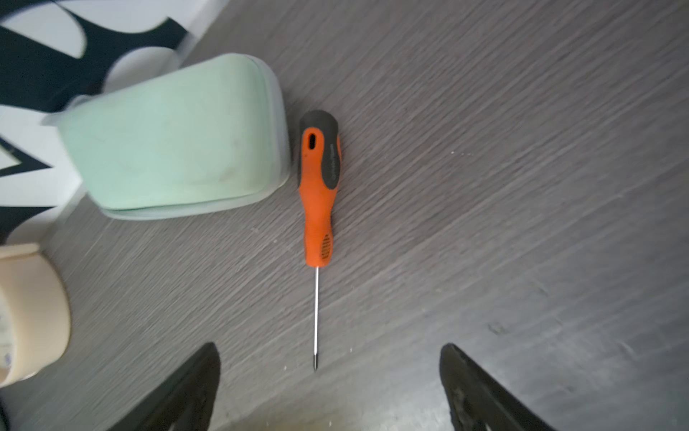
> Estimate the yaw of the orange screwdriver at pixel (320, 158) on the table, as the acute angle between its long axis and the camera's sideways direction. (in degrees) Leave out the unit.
89
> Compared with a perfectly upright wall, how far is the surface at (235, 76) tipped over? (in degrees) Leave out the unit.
58
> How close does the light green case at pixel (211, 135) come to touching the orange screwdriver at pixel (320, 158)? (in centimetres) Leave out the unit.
1.0
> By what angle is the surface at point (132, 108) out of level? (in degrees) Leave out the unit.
3
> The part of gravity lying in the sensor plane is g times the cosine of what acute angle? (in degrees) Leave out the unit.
73
